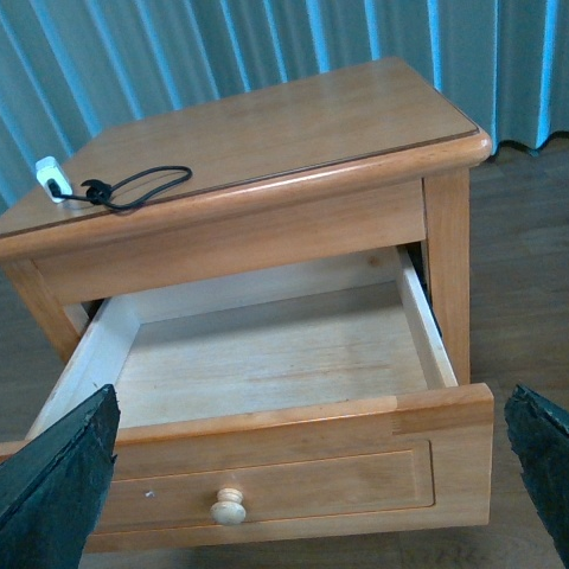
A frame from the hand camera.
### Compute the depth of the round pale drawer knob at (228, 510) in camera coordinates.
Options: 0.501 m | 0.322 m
0.322 m

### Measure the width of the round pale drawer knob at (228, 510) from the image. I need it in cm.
2.1 cm

